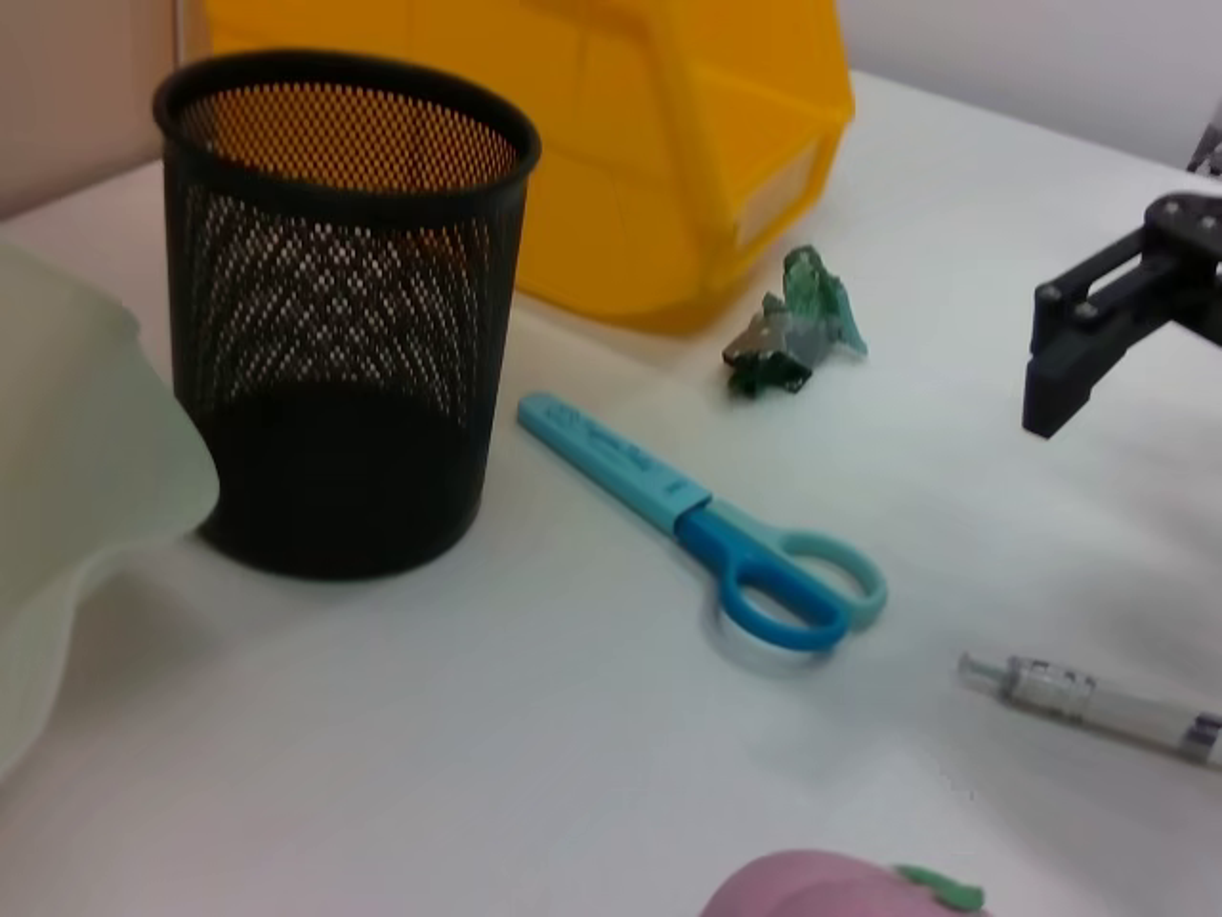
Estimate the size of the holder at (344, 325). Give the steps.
Physical span ≈ 13.0 cm
Opposite edges: (347, 56), (347, 577)
Span in the image = 577 - 56 = 521 px
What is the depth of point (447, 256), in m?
0.247
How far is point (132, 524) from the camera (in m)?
0.224
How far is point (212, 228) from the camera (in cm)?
23.9
